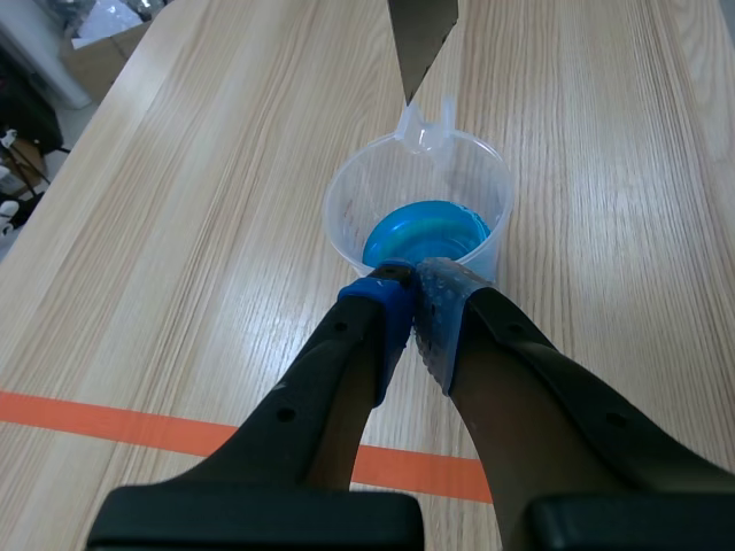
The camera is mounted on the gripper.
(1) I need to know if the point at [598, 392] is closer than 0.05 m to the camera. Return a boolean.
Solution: False
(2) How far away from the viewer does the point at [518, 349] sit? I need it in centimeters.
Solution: 8.3 cm
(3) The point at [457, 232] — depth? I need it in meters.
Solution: 0.276 m
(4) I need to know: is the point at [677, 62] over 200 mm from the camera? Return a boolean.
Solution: True
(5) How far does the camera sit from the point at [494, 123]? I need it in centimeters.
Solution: 35.1 cm
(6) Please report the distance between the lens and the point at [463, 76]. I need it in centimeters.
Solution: 38.6 cm
